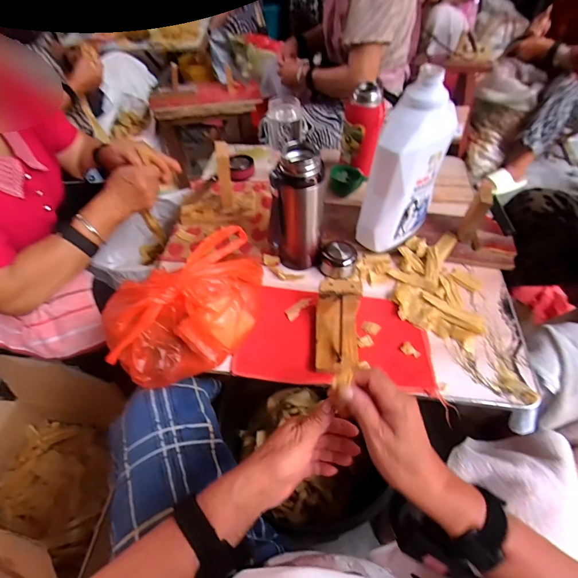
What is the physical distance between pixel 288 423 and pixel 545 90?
135.4 cm

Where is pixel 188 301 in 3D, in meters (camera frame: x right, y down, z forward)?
(-0.129, 0.017, 0.427)

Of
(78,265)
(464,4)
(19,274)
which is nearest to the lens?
(19,274)

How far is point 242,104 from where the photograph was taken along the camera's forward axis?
1040 mm

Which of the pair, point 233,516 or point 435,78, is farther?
point 435,78

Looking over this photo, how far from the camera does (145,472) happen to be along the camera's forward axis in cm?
42.0

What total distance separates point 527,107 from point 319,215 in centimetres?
112.6

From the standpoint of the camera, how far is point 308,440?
344 mm

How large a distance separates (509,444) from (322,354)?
1.096 ft

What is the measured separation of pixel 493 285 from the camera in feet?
1.828

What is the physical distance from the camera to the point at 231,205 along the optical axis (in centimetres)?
65.3

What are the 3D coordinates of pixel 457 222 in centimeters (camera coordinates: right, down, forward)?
(30.3, -12.0, 59.8)

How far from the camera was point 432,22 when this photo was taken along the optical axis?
4.655ft

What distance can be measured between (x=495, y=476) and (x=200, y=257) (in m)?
0.482

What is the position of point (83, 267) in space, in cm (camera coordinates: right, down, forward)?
(-36.2, -3.8, 58.5)

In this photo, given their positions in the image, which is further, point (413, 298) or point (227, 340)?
point (413, 298)

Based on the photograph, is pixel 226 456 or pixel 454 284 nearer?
pixel 226 456

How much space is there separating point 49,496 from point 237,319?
64.3 cm

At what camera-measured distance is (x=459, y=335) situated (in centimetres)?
50.1

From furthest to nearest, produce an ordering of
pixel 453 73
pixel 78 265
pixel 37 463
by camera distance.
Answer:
pixel 453 73 → pixel 37 463 → pixel 78 265

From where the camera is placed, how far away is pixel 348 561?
32.4cm

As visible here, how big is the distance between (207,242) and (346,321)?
23.1 cm

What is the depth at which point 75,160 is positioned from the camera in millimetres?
738
